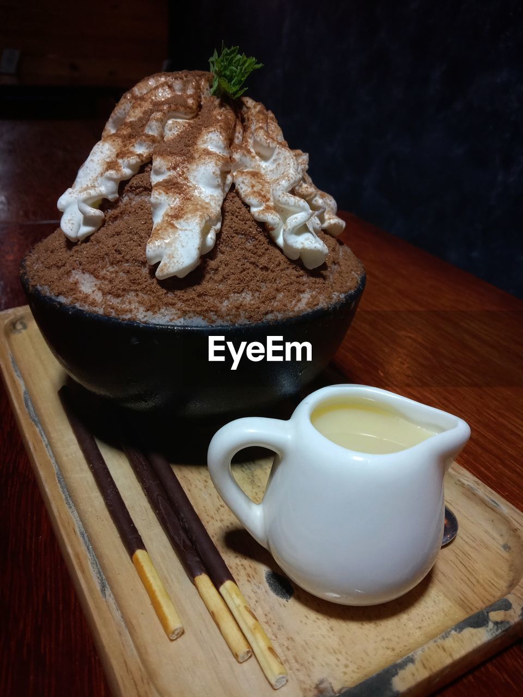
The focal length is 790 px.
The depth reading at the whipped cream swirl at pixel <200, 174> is 333 mm.
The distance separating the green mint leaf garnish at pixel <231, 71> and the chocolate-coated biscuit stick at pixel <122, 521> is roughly 201 mm.
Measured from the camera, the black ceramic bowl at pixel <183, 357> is 314 mm away.
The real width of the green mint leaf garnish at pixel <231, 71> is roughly 23 mm.
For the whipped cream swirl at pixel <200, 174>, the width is 107 mm.
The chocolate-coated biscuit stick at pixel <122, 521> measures 6 mm across.
